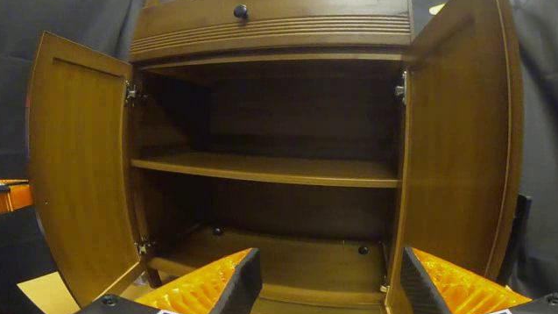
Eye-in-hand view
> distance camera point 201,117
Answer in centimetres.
Point 201,117 sits about 81.3 centimetres away.
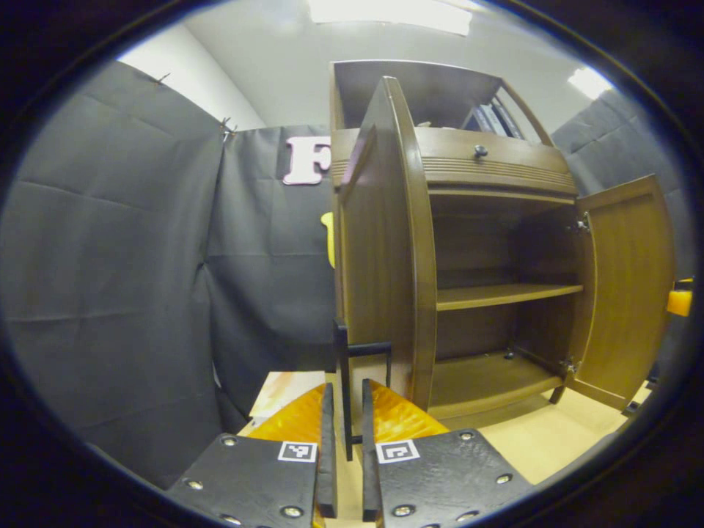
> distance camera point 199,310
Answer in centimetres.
Point 199,310 sits about 72.6 centimetres away.
